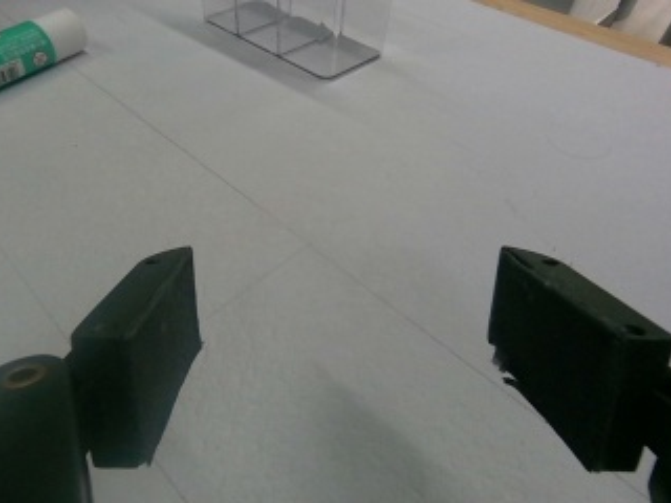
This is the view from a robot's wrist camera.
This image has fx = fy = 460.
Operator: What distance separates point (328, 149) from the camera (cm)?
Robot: 23.5 centimeters
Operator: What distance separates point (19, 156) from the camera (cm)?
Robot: 20.8 centimeters
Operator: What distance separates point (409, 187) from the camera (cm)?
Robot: 22.1 centimeters
